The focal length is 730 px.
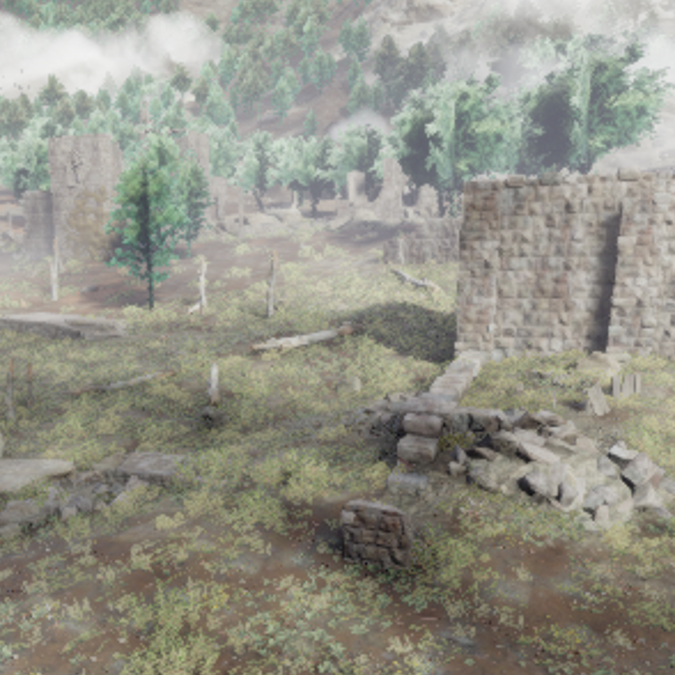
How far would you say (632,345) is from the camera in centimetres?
2701

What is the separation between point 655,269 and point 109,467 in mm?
18786

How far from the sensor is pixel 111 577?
43.1ft

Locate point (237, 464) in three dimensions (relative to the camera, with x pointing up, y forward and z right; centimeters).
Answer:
(-339, 1895, -268)

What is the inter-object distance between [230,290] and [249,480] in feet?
109

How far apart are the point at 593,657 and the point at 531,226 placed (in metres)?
18.0

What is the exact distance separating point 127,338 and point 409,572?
96.5 ft

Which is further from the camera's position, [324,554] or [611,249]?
[611,249]

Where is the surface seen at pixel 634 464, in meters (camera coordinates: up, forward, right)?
(-2.96, 17.54, 6.49)

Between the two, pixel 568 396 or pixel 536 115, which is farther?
pixel 536 115

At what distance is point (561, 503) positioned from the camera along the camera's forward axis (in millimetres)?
16346

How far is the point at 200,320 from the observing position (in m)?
43.3

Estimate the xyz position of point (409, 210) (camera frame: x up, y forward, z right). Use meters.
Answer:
(12.53, 79.08, 6.71)

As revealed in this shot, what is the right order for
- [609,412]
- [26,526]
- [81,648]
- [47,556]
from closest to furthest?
[81,648]
[47,556]
[26,526]
[609,412]

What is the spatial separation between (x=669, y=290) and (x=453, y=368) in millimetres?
7929

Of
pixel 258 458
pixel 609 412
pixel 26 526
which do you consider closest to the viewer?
pixel 26 526

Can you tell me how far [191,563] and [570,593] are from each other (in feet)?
23.1

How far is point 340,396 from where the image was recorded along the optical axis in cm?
2646

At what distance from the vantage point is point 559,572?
14.3 meters

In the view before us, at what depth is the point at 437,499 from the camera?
54.1 feet

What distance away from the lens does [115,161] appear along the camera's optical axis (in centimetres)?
7268

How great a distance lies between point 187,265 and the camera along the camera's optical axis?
60.4 meters

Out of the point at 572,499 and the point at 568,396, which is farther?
the point at 568,396
